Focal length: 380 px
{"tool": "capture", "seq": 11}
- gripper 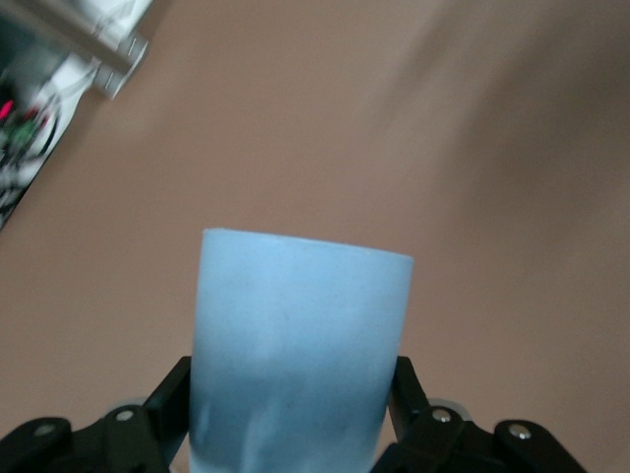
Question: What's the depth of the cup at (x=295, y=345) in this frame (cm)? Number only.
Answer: 10.9

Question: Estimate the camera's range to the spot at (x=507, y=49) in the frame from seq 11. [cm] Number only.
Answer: 46.5

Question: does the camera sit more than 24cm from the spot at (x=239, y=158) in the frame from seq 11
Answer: yes

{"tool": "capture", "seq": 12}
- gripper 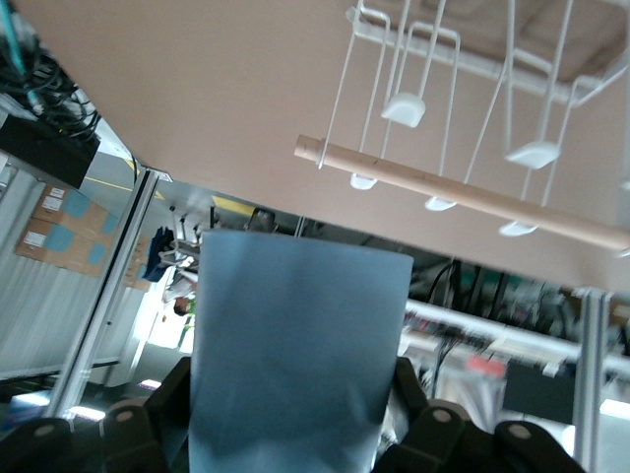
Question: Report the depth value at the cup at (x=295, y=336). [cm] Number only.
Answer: 11.6

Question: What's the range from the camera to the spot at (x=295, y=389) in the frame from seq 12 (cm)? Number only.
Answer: 11.7

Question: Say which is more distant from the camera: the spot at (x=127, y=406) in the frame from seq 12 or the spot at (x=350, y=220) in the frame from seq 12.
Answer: spot at (x=350, y=220) in the frame from seq 12

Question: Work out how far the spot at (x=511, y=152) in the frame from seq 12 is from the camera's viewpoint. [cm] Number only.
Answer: 22.0

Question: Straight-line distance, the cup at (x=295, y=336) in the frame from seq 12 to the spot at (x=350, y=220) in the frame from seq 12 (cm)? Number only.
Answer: 79.1

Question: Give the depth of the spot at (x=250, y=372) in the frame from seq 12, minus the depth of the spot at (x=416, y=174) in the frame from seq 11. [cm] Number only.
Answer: -37.0

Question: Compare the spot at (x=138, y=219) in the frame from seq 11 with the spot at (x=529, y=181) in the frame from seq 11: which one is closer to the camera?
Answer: spot at (x=529, y=181) in the frame from seq 11

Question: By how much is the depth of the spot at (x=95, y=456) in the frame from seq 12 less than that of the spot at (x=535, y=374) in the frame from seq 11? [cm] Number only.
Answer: 37.0

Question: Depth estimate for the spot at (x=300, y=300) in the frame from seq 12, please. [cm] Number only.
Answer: 11.6

